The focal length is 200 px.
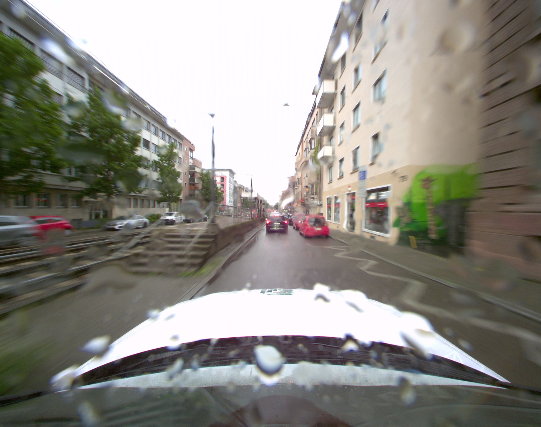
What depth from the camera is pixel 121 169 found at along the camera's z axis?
18.7 meters

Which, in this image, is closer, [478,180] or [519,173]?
[519,173]

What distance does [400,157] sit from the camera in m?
9.14

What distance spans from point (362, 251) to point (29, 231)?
1487cm

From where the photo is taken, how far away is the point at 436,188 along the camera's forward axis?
8.57 meters

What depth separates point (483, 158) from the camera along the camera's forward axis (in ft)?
17.6

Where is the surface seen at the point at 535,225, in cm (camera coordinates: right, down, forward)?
(549, 27, 426)

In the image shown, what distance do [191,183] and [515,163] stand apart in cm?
5292

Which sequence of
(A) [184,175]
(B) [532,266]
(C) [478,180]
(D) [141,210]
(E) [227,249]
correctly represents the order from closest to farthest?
(B) [532,266] → (C) [478,180] → (E) [227,249] → (D) [141,210] → (A) [184,175]

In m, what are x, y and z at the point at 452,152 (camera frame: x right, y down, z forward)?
(7.54, -2.49, 8.56)

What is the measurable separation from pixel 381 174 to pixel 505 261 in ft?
21.9

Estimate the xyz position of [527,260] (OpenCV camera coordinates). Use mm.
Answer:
(5525, 1030, 4408)

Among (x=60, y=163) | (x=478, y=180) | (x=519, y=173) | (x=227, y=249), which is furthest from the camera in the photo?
(x=60, y=163)

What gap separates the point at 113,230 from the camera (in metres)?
18.1

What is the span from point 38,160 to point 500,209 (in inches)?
925

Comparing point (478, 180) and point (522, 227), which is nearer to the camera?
point (522, 227)

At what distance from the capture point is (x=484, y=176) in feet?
17.6

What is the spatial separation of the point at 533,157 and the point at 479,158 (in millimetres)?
961

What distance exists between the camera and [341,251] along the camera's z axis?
8248 mm

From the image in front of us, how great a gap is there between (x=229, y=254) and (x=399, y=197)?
25.6ft

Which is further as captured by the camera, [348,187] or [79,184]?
[79,184]

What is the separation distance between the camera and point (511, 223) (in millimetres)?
4706

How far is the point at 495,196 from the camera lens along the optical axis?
200 inches
